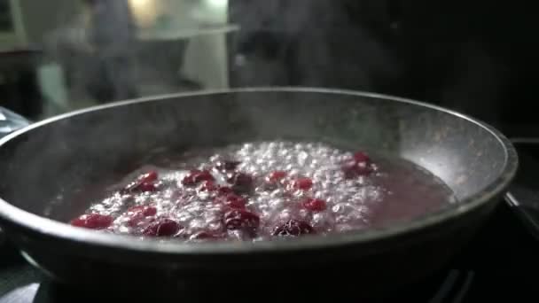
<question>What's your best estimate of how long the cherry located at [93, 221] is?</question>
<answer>2.0 centimeters.</answer>
